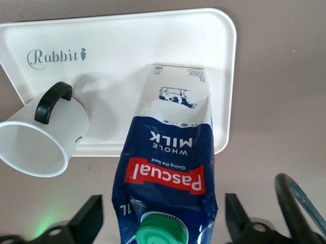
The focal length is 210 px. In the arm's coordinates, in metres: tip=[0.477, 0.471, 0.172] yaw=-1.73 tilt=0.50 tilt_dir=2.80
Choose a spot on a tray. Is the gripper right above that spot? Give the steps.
Tray: at (110, 47)
Where the gripper would land: (181, 94)
Offset right in the image ≈ -0.087 m
Offset up in the image ≈ 0.065 m
Image right, in the arm's axes = (cos(yaw), sin(yaw)) = (cos(-1.73), sin(-1.73)) = (-0.159, -0.987)
Image up, in the arm's axes = (-sin(yaw), cos(yaw)) = (0.987, -0.159)
Move = offset right × image right + offset up × image up = -0.087 × (-0.159, -0.987) + 0.065 × (0.987, -0.159) = (0.078, 0.076) m
Target = tip + move = (0.477, 0.471) + (0.078, 0.076) = (0.555, 0.547) m
Distance to move = √(0.078² + 0.076²) = 0.109 m
Lined up (within 0.02 m)? 0.109 ≥ 0.02, so no
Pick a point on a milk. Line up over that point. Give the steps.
Milk: at (170, 152)
Where the gripper would land: (181, 94)
Offset right in the image ≈ 0.003 m
Offset up in the image ≈ 0.029 m (as if seen from straight overhead; perspective puts the point's pixel below the landing spot)
Image right, in the arm's axes = (cos(yaw), sin(yaw)) = (cos(-1.73), sin(-1.73)) = (-0.159, -0.987)
Image up, in the arm's axes = (-sin(yaw), cos(yaw)) = (0.987, -0.159)
Move = offset right × image right + offset up × image up = 0.003 × (-0.159, -0.987) + 0.029 × (0.987, -0.159) = (0.028, -0.008) m
Target = tip + move = (0.477, 0.471) + (0.028, -0.008) = (0.505, 0.463) m
Distance to move = √(0.028² + (-0.008)²) = 0.029 m
Lined up before the move (within 0.02 m)? 0.029 ≥ 0.02, so no
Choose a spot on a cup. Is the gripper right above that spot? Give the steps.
Cup: at (45, 142)
Where the gripper would land: (181, 94)
Offset right in the image ≈ -0.177 m
Offset up in the image ≈ -0.044 m
Image right, in the arm's axes = (cos(yaw), sin(yaw)) = (cos(-1.73), sin(-1.73)) = (-0.159, -0.987)
Image up, in the arm's axes = (-sin(yaw), cos(yaw)) = (0.987, -0.159)
Move = offset right × image right + offset up × image up = -0.177 × (-0.159, -0.987) + (-0.044) × (0.987, -0.159) = (-0.015, 0.182) m
Target = tip + move = (0.477, 0.471) + (-0.015, 0.182) = (0.462, 0.653) m
Distance to move = √((-0.015)² + 0.182²) = 0.183 m
Lined up (within 0.02 m)? 0.183 ≥ 0.02, so no
